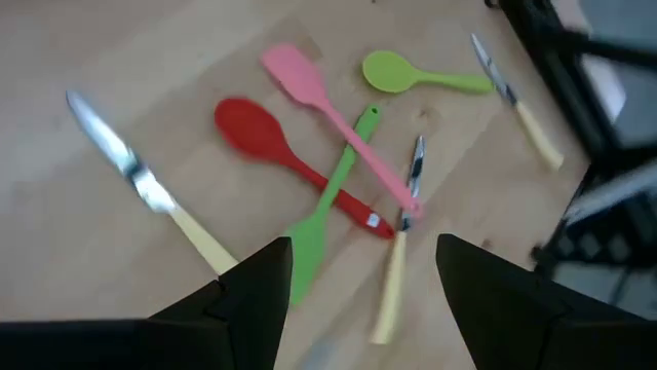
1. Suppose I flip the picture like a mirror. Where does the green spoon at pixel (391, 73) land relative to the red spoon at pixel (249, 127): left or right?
Left.
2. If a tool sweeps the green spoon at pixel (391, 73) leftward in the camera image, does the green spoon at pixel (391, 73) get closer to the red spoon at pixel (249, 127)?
Yes.
